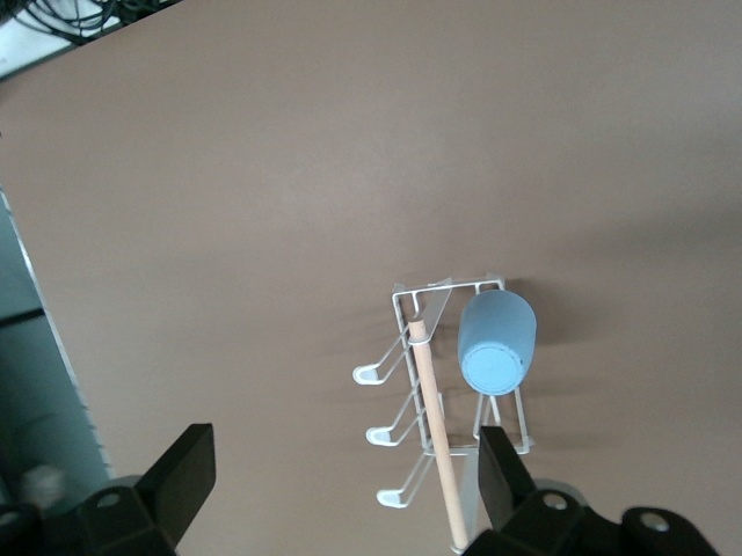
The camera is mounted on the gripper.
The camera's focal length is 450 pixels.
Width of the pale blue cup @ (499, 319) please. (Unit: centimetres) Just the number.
6.7
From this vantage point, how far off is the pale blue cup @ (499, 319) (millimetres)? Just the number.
411
